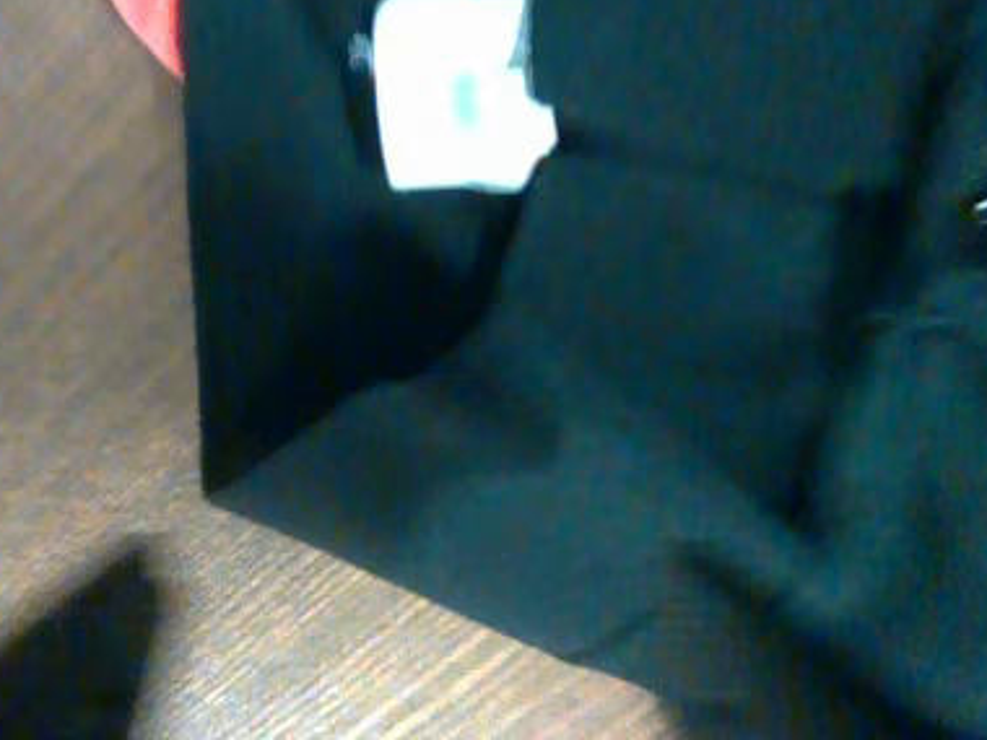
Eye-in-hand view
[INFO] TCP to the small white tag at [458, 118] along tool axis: 61 mm
